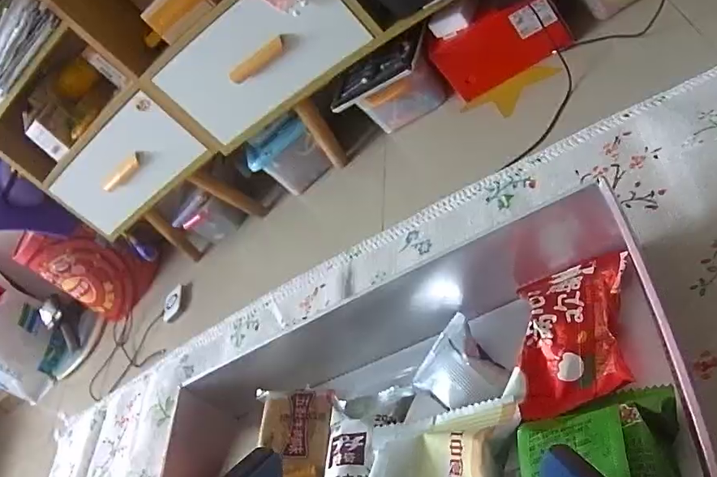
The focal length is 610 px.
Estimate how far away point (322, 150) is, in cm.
109.3
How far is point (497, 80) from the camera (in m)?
0.960
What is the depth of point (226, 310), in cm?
111.1
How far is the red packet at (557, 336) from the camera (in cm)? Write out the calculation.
Actual span ≈ 3.3 cm
Opposite edges: (525, 338), (616, 334)
Span in pixels = sqrt((616 - 525)^2 + (338 - 334)^2) = 91 px
Depth = focal length * actual span / span in pixels = 610 * 3.3 / 91 = 22.1 cm
